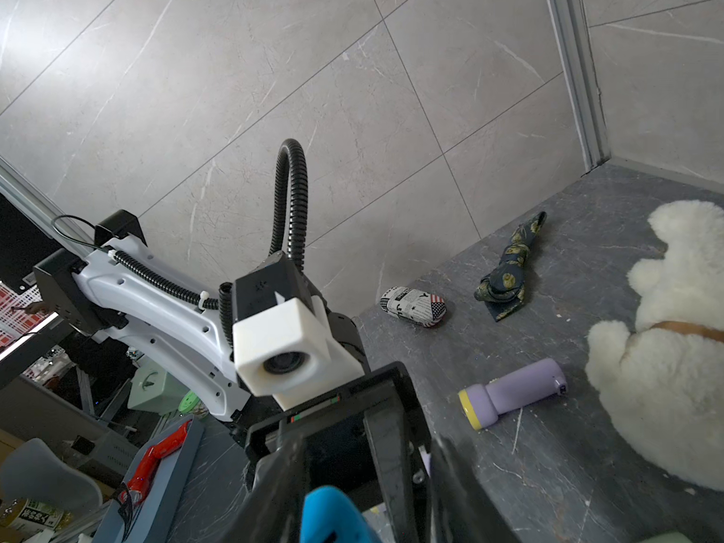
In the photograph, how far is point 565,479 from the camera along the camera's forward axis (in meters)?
0.310

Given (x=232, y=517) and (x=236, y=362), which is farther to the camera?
(x=232, y=517)

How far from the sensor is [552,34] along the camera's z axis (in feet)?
1.889

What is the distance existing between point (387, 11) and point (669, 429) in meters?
0.650

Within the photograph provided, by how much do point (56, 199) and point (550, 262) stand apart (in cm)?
95.0

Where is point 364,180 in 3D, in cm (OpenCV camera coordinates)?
(0.6, -18.2, 67.8)

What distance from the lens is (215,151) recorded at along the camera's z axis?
2.073 feet

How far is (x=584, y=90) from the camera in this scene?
1.952 ft

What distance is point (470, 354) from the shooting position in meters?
0.483

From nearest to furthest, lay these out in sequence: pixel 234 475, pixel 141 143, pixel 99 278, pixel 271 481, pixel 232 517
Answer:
pixel 271 481 < pixel 99 278 < pixel 232 517 < pixel 234 475 < pixel 141 143

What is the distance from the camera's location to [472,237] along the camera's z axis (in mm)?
751

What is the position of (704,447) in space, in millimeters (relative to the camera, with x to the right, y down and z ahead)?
(245, 117, 218)

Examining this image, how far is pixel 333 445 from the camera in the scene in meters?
0.173

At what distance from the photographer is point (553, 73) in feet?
1.984

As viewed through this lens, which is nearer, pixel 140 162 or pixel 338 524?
pixel 338 524

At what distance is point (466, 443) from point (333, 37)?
0.640m

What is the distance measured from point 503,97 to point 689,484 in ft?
2.004

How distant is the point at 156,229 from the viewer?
27.37 inches

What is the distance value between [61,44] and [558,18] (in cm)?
85.9

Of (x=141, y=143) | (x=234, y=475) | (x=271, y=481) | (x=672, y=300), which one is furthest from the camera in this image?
(x=141, y=143)

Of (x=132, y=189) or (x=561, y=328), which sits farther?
(x=132, y=189)

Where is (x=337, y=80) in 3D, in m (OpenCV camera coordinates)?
(-0.046, -0.335, 0.593)

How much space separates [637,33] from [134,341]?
0.814m
